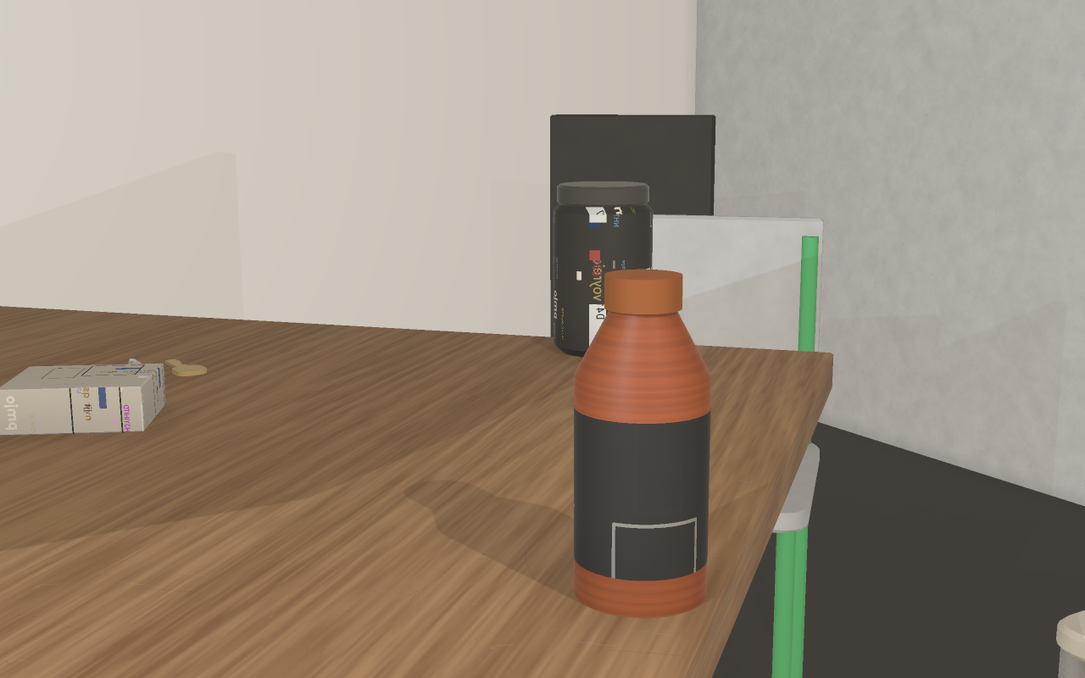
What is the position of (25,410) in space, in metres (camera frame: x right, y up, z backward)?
(-0.304, -0.042, -0.745)

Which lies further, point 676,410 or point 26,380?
point 26,380

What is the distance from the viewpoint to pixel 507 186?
4.220 meters

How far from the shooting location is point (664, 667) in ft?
1.448

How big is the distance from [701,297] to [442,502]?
161.7cm

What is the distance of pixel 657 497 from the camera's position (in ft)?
1.556

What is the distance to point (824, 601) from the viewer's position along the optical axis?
2.680 metres

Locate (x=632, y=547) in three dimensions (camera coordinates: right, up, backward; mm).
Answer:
(34, -79, -478)

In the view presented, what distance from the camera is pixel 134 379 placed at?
0.768 metres

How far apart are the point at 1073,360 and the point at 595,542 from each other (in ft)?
10.185

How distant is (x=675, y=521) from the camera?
47.8cm

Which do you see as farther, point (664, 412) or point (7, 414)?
point (7, 414)

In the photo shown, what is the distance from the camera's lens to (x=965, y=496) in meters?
3.377

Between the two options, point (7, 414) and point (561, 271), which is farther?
point (561, 271)

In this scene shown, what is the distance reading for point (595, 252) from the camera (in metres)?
0.941

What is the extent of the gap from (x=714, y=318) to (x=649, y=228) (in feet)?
4.135

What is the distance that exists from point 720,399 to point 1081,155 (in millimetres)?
2724
